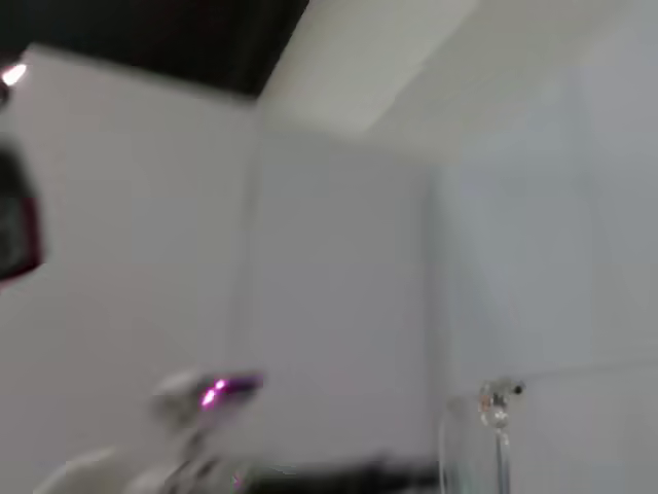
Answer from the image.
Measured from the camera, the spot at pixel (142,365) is 0.94 m away.
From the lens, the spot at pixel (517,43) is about 1.14 m away.
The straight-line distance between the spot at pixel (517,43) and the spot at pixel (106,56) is 2.71 m.
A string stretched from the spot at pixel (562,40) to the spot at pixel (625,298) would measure 0.48 m.
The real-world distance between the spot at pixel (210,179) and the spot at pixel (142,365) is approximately 0.34 m.
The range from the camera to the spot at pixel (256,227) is 1.10 m.
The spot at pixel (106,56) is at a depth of 3.28 m.
